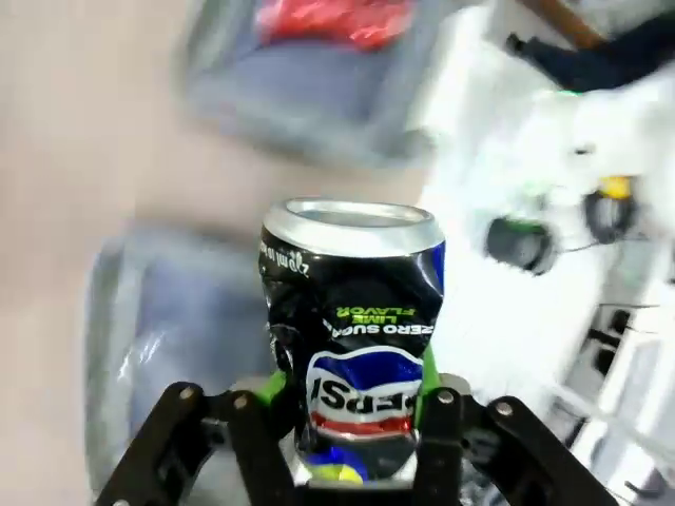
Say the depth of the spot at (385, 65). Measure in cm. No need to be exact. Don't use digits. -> Thirty-six centimetres
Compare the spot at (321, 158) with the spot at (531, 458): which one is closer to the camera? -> The spot at (531, 458)
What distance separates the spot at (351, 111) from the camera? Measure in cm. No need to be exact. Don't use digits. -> Thirty-six centimetres
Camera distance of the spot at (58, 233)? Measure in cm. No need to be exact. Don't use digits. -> Thirty-two centimetres
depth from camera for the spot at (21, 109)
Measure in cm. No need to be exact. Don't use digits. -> Twenty-eight centimetres
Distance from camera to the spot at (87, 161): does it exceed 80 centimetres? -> No
